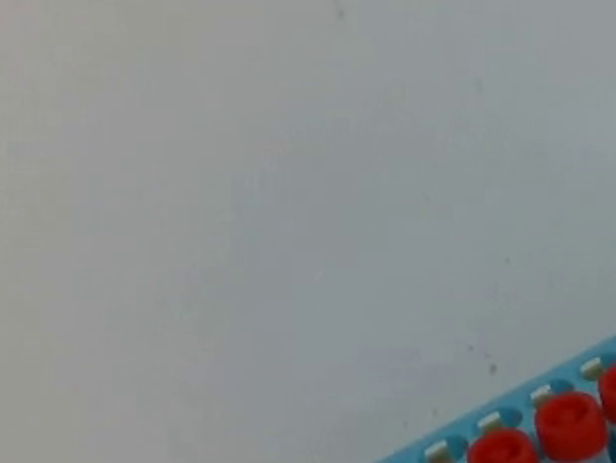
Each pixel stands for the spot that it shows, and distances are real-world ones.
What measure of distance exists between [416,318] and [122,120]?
7.77 inches

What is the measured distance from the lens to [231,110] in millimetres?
596

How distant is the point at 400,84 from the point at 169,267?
14.9 cm

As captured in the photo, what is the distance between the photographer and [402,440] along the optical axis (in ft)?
2.266

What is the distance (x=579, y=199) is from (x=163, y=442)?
0.865 ft

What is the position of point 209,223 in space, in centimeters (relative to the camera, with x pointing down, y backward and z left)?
(-0.4, -61.2, 4.9)

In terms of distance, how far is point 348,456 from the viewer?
0.683 metres

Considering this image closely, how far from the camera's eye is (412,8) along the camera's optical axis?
0.608 meters

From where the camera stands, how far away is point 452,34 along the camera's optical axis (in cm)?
62.0

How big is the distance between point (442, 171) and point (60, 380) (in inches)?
8.71

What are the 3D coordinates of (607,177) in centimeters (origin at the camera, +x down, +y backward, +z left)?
(-3.1, -67.8, -17.0)

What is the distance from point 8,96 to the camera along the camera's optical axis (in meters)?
0.560

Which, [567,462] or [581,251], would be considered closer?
[567,462]

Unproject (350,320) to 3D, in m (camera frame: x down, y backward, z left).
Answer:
(0.048, -0.654, -0.023)

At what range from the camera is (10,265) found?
58.7cm

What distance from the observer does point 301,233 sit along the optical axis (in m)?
0.628

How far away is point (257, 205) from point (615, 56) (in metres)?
0.215

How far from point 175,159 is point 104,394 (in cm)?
12.6

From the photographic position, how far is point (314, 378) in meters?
0.660

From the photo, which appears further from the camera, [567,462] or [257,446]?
[257,446]

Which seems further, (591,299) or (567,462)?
(591,299)
